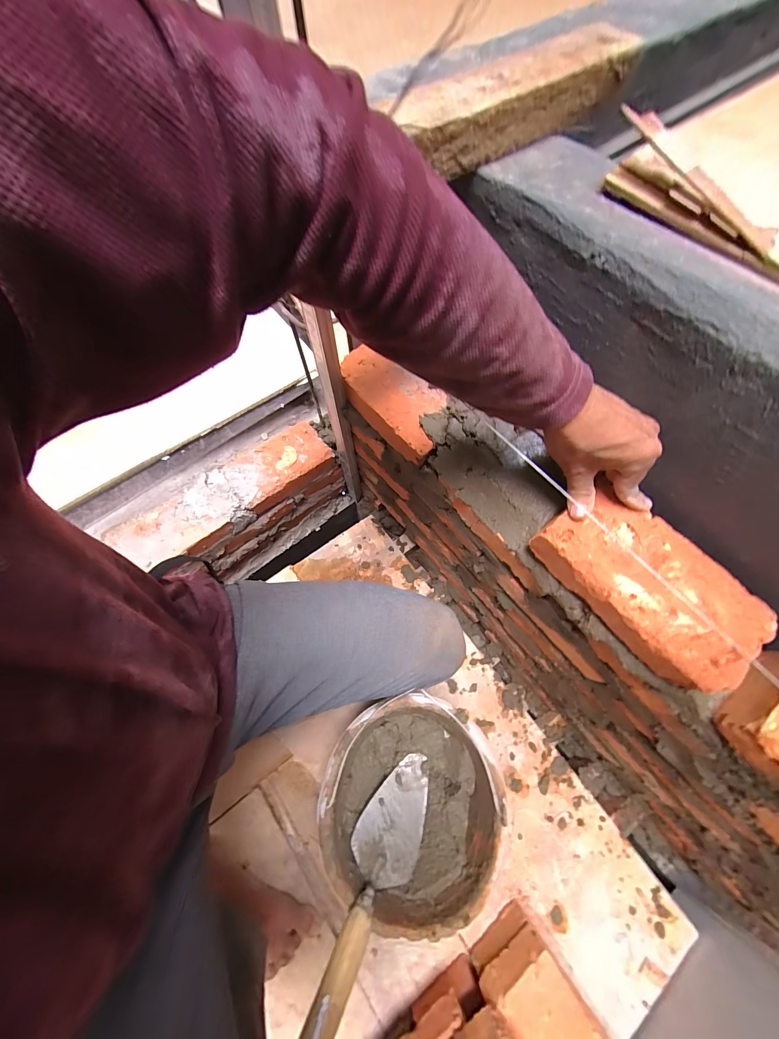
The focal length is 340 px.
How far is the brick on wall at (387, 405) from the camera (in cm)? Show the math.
Edges: (344, 357), (439, 413)
Real size ~ 15.7 cm
Size in pixels = sqrt((439 - 344)**2 + (413 - 357)**2) = 110 px
Distance = focal length * real size / size in pixels = 340 * 15.7 / 110 = 48.5 cm
